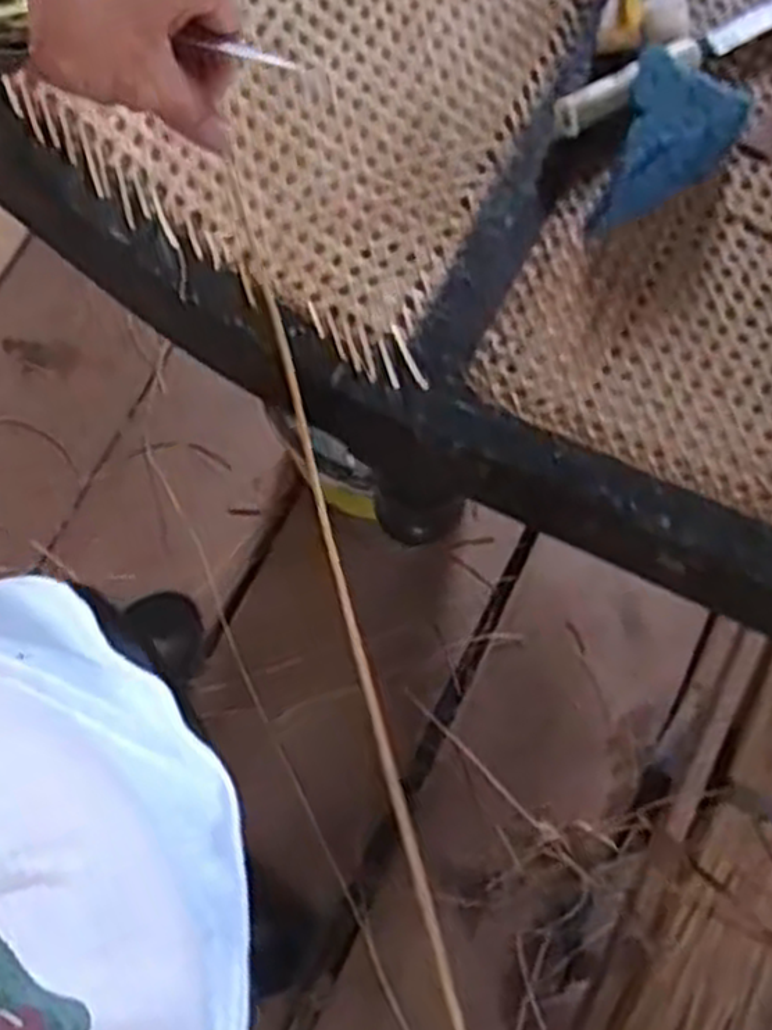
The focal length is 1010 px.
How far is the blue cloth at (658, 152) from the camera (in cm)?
60.9
